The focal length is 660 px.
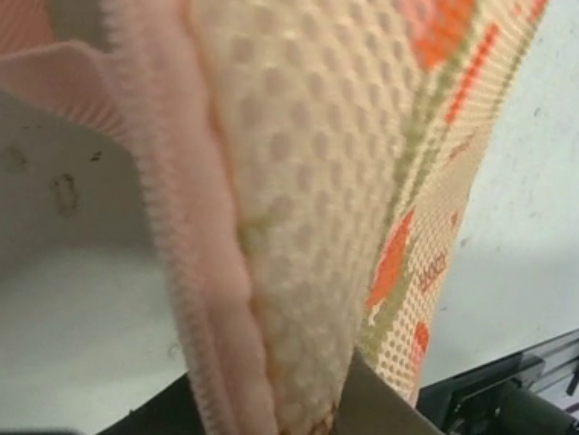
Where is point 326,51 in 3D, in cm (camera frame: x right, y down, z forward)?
(0.4, -1.7, 7.0)

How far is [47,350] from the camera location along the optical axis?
0.175 meters

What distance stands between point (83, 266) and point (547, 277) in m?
0.420

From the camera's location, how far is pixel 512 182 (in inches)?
14.58

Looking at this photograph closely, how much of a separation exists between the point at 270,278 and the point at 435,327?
1.054 feet

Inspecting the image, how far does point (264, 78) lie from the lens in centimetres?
6.4

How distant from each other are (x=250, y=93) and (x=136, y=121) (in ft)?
0.036

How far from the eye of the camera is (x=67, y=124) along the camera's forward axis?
15.4cm

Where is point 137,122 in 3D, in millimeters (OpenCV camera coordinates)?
(-14, -9, 61)

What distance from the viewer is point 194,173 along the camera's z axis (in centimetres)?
6.3

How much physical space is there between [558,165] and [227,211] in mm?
398

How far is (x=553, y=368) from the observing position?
0.655 m

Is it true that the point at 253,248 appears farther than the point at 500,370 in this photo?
No

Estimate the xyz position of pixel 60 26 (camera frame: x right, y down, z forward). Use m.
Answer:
(-0.047, -0.039, 0.140)

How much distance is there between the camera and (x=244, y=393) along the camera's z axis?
71 mm

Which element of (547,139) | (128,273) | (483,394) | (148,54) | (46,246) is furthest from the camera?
(483,394)

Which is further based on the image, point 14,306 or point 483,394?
point 483,394

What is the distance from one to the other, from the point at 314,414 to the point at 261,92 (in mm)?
38

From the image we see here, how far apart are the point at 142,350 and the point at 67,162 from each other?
69 mm

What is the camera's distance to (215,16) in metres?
0.061

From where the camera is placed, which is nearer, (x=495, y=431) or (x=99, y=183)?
(x=99, y=183)

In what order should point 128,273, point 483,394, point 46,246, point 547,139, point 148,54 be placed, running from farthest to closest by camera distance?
1. point 483,394
2. point 547,139
3. point 128,273
4. point 46,246
5. point 148,54

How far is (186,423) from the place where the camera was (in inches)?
3.17
